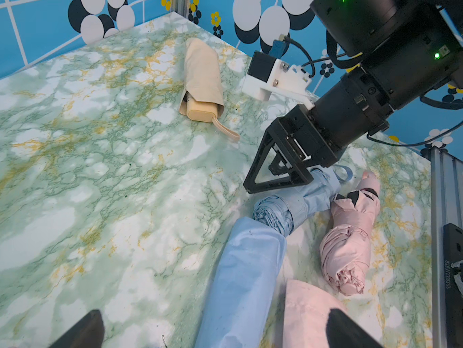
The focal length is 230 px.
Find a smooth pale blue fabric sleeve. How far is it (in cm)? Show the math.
Pixel: (237, 307)
Endpoints: (206, 302), (266, 319)
Size in pixels = sqrt((266 - 206)**2 + (319 - 302)**2) = 62 px
Physical size ~ 6.1 cm
Depth = focal length * physical size / size in pixels = 230 * 6.1 / 62 = 22.6 cm
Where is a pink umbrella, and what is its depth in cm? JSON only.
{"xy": [345, 250], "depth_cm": 26.7}
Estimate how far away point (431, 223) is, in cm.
40.6
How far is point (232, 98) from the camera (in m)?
0.466
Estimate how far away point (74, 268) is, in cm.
24.5
